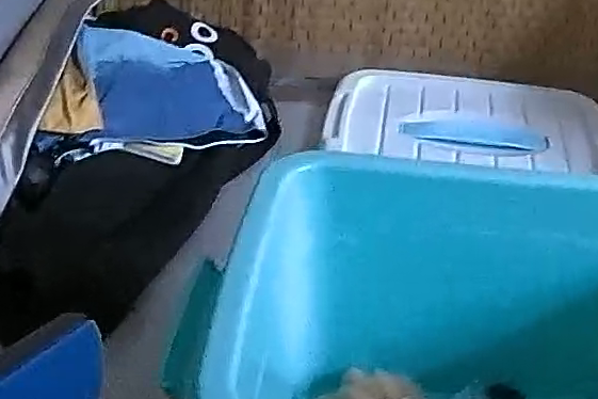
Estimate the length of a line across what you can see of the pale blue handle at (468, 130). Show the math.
Actual span ≈ 13.7 cm
Edges: (400, 121), (548, 141)
Apparent span = √((548 - 400)² + (141 - 121)²) = 149 px
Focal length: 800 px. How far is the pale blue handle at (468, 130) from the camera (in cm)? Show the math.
Depth = focal length · actual span / apparent span = 800 · 13.7 / 149 = 73.6 cm
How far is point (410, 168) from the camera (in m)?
0.39
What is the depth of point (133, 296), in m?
0.51
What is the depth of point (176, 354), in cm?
32.0
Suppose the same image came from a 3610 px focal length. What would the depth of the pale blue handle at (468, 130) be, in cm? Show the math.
Depth = focal length · actual span / apparent span = 3610 · 13.7 / 149 = 331.9 cm
